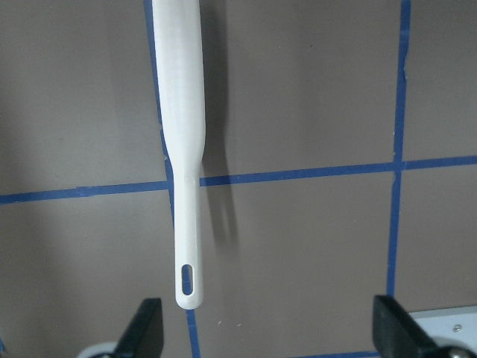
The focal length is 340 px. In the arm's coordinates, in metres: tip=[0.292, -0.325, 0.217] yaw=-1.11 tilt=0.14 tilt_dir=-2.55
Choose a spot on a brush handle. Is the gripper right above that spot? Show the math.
Brush handle: at (177, 37)
Spot straight below the gripper: (247, 187)
Gap right in the image ≈ -0.058 m
Gap up in the image ≈ 0.144 m
Image right, in the arm's axes = (cos(yaw), sin(yaw)) = (cos(-1.11), sin(-1.11)) = (0.445, -0.896)
Image up, in the arm's axes = (-sin(yaw), cos(yaw)) = (0.896, 0.445)
Move = gap right * image right + gap up * image up = -0.058 * (0.445, -0.896) + 0.144 * (0.896, 0.445) = (0.103, 0.116) m
Target = tip + move = (0.292, -0.325) + (0.103, 0.116) = (0.395, -0.209) m
Distance to move = sqrt(0.103^2 + 0.116^2) = 0.155 m
Lined up (within 0.02 m)? 0.155 >= 0.02, so no
